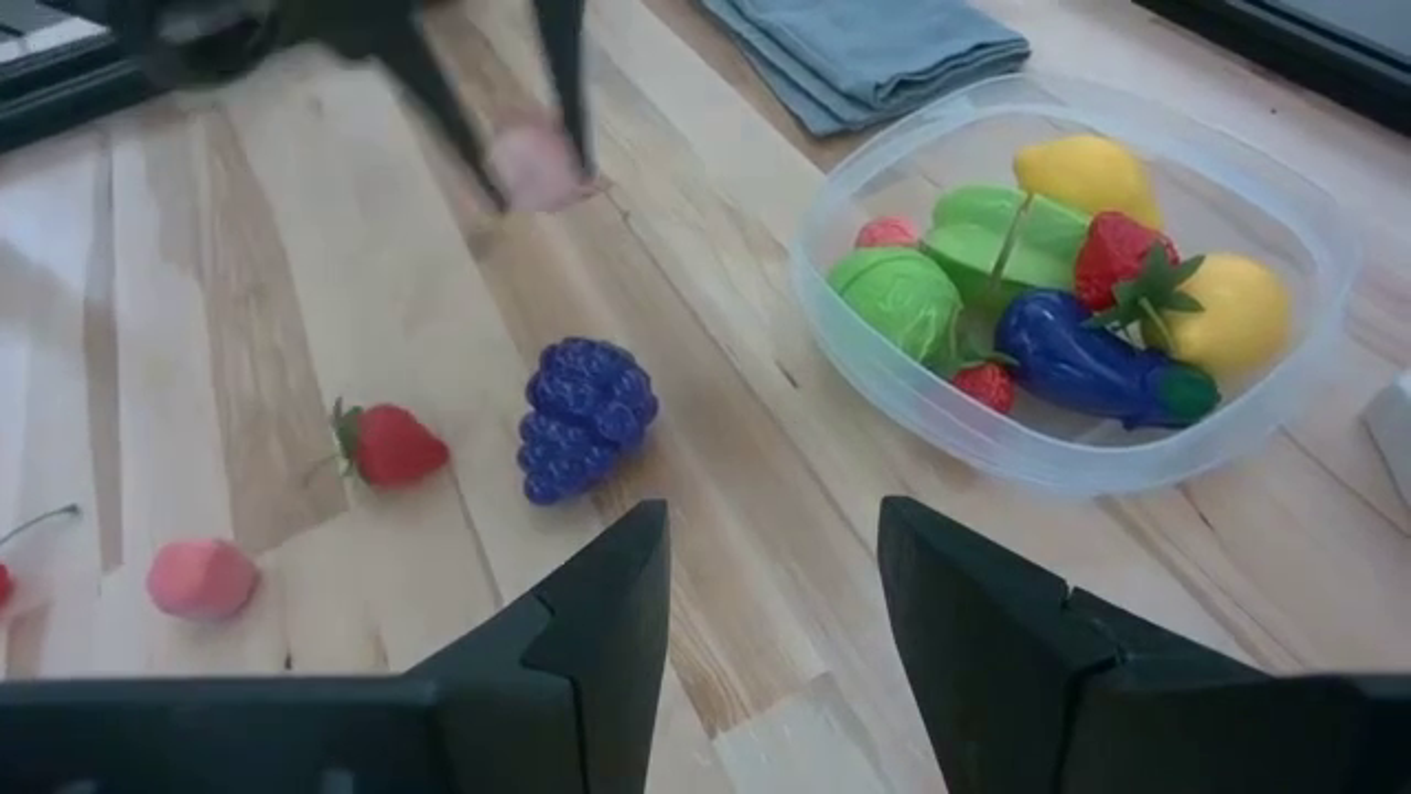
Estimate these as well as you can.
50mm of clearance, enough for the red strawberry at 389,448?
A: No
B: Yes
B
The grey-blue cloth or the blue-purple vegetable at 1081,367: which one is nearer the camera?
A: the grey-blue cloth
B: the blue-purple vegetable
B
Straight-line distance, the blue-purple vegetable at 1081,367 to the grey-blue cloth at 854,58?
A: 498mm
B: 240mm
C: 115mm
B
